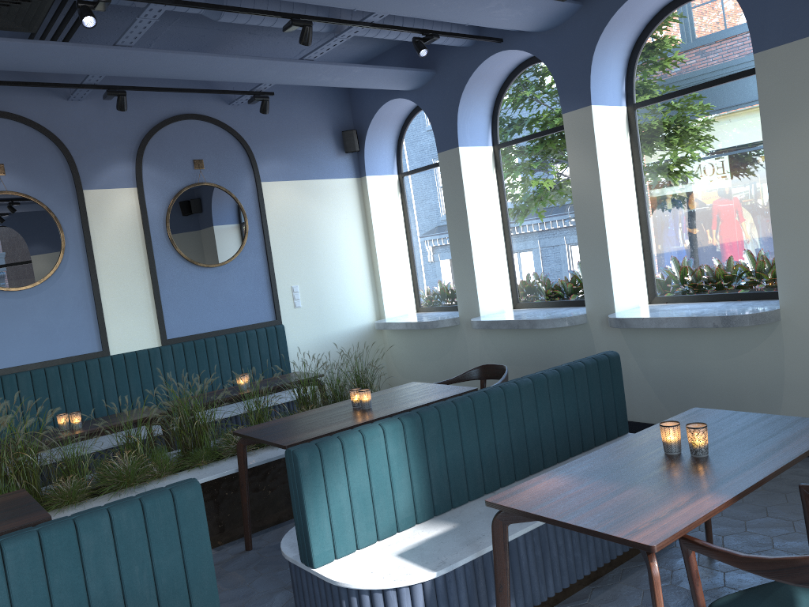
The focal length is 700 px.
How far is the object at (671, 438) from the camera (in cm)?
279.3
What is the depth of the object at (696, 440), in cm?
272.0
